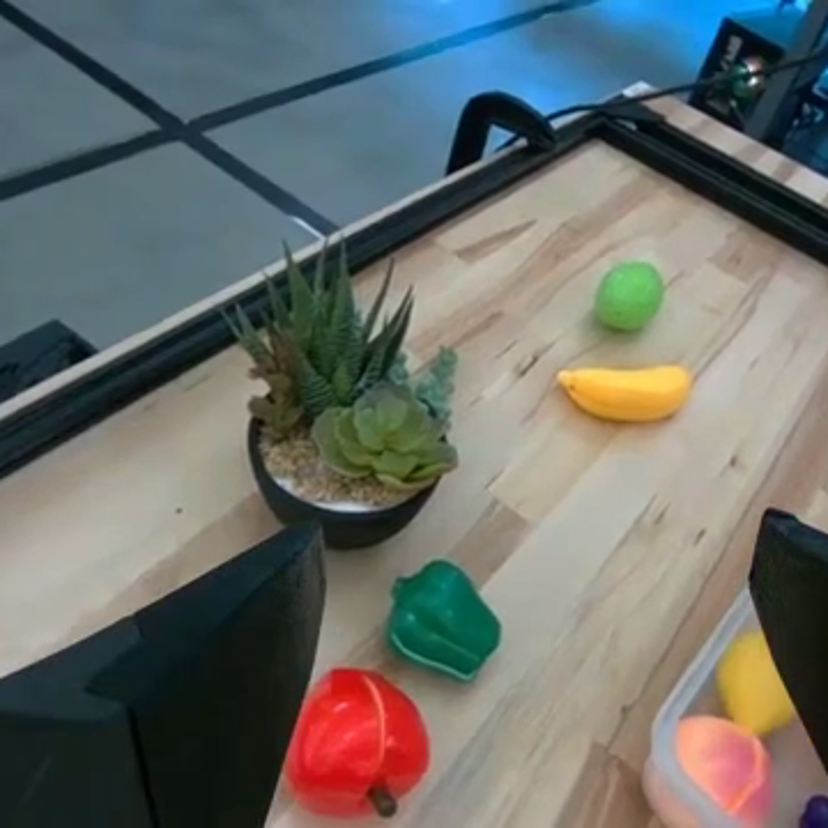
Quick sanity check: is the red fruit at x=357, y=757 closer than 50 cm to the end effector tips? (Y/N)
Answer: Y
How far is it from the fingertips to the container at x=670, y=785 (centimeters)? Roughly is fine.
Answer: Something like 24 cm.
